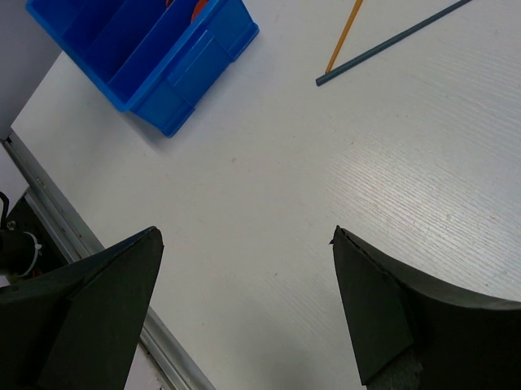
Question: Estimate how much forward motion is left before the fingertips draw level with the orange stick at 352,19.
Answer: About 31.2 cm

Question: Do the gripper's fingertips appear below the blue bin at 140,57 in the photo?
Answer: Yes

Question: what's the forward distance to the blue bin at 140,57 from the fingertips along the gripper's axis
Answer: About 32.9 cm

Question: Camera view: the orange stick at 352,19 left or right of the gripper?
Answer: Right

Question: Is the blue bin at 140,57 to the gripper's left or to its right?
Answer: Left

